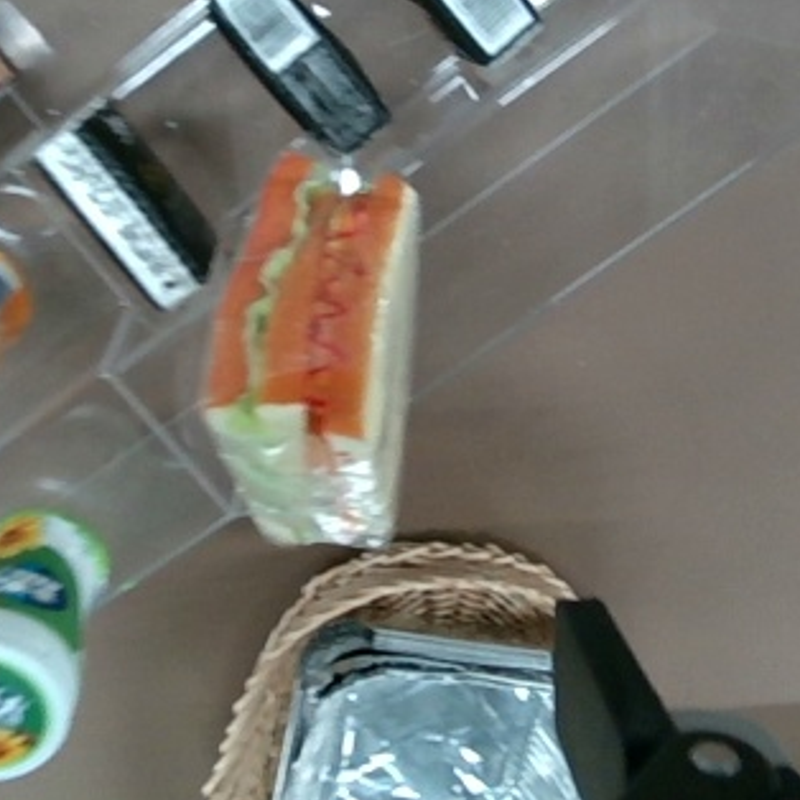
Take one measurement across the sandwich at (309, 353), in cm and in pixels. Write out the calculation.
True size ≈ 14.0 cm
Edges: (289, 545), (329, 167)
Size in the image = √((329 − 289)² + (545 − 167)²) = 380 px
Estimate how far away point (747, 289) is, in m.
0.519
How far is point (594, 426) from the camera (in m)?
0.540
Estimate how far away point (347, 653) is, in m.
0.499
